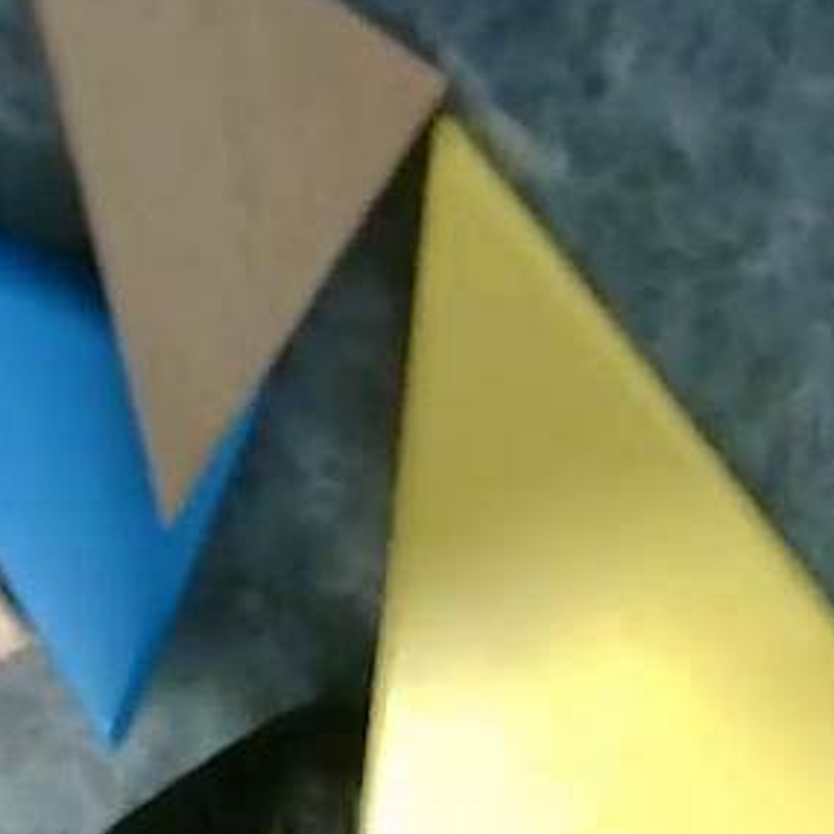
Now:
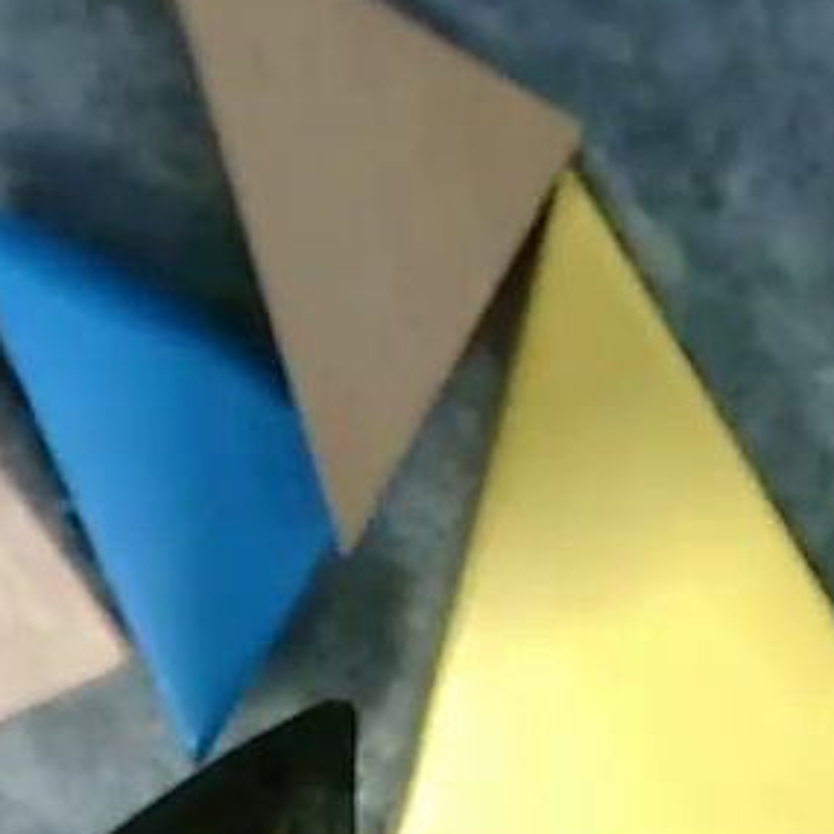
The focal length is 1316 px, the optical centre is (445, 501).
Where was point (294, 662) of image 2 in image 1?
[212, 634]
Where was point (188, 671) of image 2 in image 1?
[91, 648]
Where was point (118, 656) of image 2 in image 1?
[16, 640]
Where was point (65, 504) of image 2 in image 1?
out of view
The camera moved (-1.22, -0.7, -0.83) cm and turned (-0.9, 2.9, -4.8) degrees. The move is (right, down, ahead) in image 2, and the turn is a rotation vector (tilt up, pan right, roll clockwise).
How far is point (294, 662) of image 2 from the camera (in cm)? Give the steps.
In image 1: (212, 634)
Lens distortion: small
Corrected for the turn = (212, 634) rotated by (0.9, -2.9, 4.8) degrees = (133, 592)
Shift in x = 133 − 294 = -161 px
Pixels from centre = 133 − 445 = -312 px
Depth = (focal length × move right − pixels from centre × move ahead) / shift = (1316 × (-1.22) − (-312) × (-0.83)) / (-161) = (-1605.52 − 258.96) / (-161) = -1864.48 / (-161) = 11.6 cm
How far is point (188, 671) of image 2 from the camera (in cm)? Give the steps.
In image 1: (91, 648)
Lens distortion: small
Corrected for the turn = (91, 648) rotated by (0.9, -2.9, 4.8) degrees = (9, 596)
Shift in x = 9 − 188 = -179 px
Pixels from centre = 9 − 445 = -436 px
Depth = (focal length × move right − pixels from centre × move ahead) / shift = (1316 × (-1.22) − (-436) × (-0.83)) / (-179) = (-1605.52 − 361.88) / (-179) = -1967.4 / (-179) = 11.0 cm
